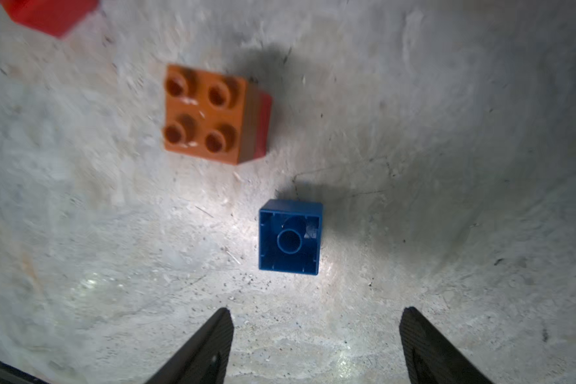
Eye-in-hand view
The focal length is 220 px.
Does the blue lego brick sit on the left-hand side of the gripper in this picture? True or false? True
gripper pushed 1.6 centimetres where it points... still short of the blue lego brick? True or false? True
